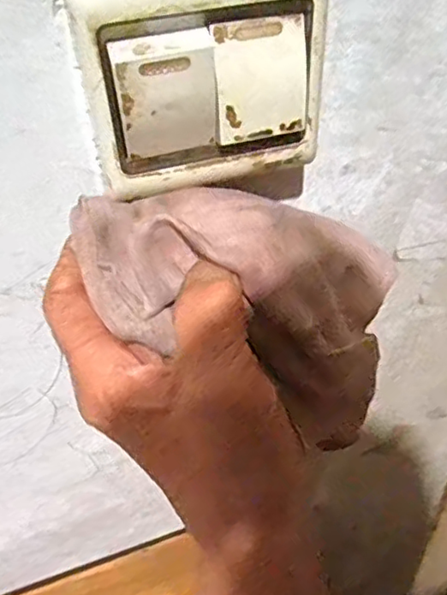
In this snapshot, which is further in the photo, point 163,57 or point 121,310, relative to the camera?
point 121,310

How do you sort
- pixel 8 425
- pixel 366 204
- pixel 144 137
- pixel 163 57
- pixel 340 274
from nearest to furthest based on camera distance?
pixel 163 57
pixel 144 137
pixel 340 274
pixel 366 204
pixel 8 425

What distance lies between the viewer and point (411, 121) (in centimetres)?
28.0

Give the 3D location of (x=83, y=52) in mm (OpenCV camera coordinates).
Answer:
(-45, -78, 194)

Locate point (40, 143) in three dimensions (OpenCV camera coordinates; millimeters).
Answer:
(-71, -60, 237)

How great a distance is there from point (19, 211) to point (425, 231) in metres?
0.213

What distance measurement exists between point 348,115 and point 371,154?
2.7 cm

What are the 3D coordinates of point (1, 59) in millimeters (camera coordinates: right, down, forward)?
(-77, -82, 211)

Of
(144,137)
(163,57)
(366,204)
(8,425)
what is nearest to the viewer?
(163,57)

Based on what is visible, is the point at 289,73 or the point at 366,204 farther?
the point at 366,204

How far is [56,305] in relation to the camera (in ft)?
0.757

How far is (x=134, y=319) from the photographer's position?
221 mm

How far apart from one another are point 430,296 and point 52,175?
0.783ft

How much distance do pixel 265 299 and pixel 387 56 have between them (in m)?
0.122

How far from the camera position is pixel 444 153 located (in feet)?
0.979

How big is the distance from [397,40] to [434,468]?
0.406 m

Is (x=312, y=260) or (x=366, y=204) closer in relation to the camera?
(x=312, y=260)

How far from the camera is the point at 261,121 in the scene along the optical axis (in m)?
0.220

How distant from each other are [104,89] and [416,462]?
43.9 cm

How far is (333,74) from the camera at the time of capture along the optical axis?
252 millimetres

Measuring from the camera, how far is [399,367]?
0.426m

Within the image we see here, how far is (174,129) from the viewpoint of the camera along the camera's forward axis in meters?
0.218

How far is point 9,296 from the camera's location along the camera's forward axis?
0.285 m
